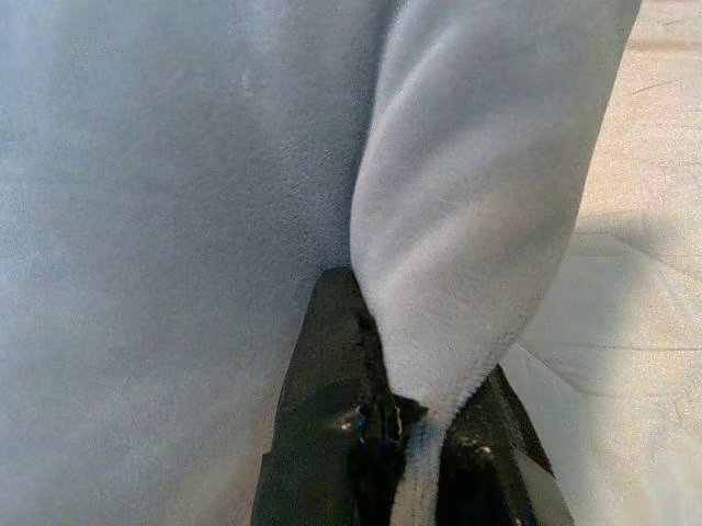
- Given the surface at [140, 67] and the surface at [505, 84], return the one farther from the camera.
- The farther one is the surface at [140, 67].
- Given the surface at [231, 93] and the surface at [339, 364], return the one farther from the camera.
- The farther one is the surface at [231, 93].
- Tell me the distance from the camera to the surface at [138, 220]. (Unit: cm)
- I'd say 9.2 cm.
